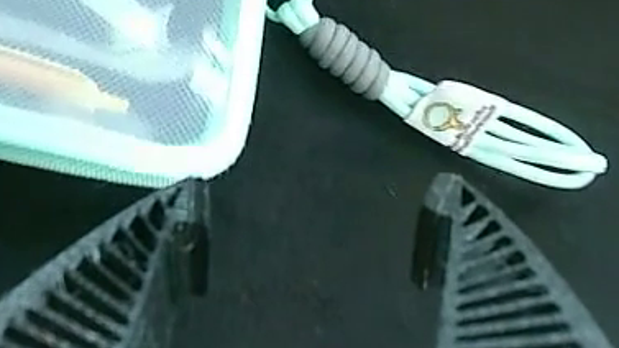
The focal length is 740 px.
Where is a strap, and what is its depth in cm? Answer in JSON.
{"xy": [486, 119], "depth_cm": 28.2}
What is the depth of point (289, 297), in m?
0.26
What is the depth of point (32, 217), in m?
0.24
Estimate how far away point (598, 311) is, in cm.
28.8
